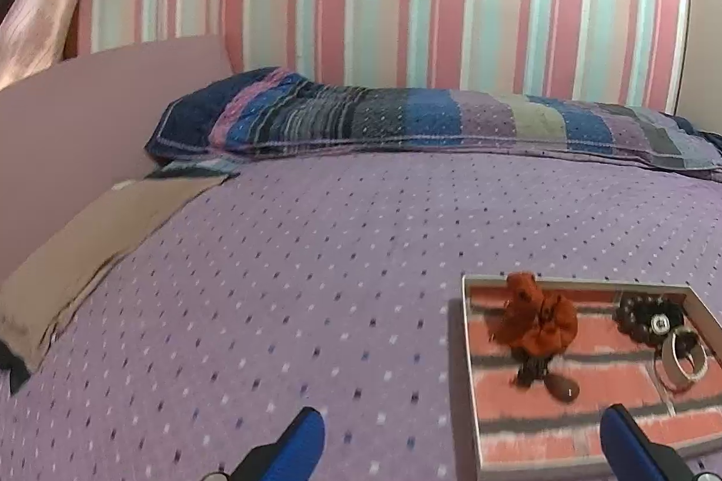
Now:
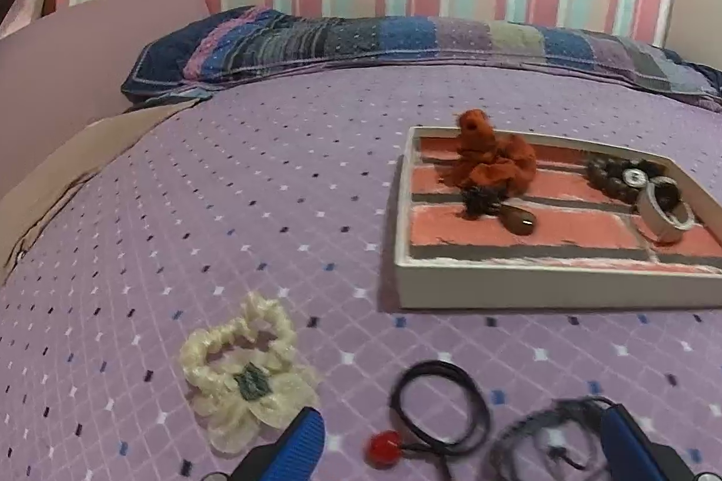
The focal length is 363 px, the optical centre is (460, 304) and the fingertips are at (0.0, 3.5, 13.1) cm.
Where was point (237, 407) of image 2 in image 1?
out of view
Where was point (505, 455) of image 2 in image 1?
out of view
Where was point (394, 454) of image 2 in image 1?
out of view
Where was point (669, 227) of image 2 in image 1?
[686, 380]
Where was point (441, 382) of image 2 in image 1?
out of view
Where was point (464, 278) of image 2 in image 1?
[528, 473]
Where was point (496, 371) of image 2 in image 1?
out of view
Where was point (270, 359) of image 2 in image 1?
out of view
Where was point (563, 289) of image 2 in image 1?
[601, 468]
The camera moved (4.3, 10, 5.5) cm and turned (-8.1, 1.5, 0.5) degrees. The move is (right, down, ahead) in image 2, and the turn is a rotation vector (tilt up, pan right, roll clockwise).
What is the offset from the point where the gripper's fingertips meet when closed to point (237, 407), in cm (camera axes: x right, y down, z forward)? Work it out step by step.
Match in image 1: out of view, so can't triangulate
Depth ≈ 14.2 cm
Right of the camera ≈ -10.4 cm
Down from the camera ≈ 4.9 cm
From the fingertips = (right, down, depth) - fingertips = (-10.4, 4.9, 14.2) - (0.0, 3.5, 13.1) = (-10.4, 1.4, 1.1) cm
If I closed now, would that point be between the fingertips? no
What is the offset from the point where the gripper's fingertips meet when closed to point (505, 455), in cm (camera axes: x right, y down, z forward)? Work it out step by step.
Match in image 1: out of view, so can't triangulate
Depth ≈ 14.9 cm
Right of the camera ≈ 2.0 cm
Down from the camera ≈ 6.7 cm
From the fingertips = (right, down, depth) - fingertips = (2.0, 6.7, 14.9) - (0.0, 3.5, 13.1) = (2.0, 3.2, 1.8) cm
If I closed now, would that point be between the fingertips? no
